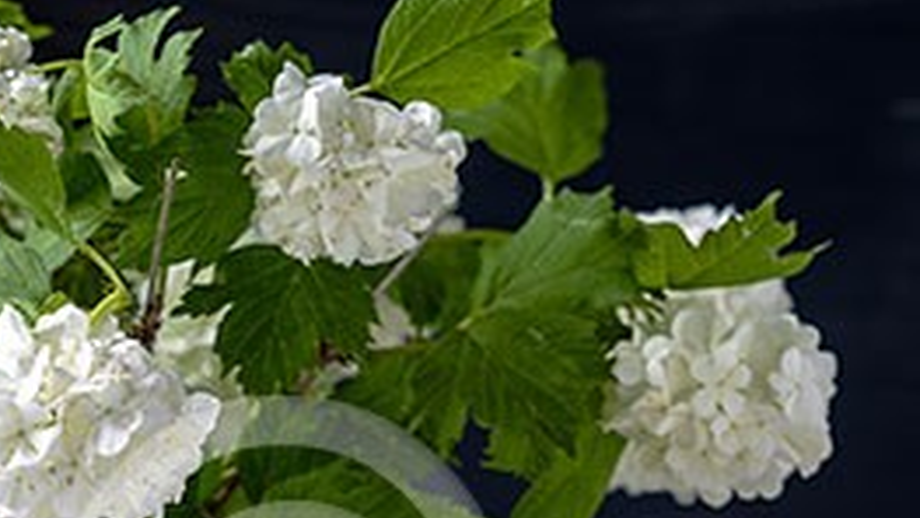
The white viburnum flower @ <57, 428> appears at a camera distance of 87.6 cm.
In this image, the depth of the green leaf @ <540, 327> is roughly 98.4 cm.
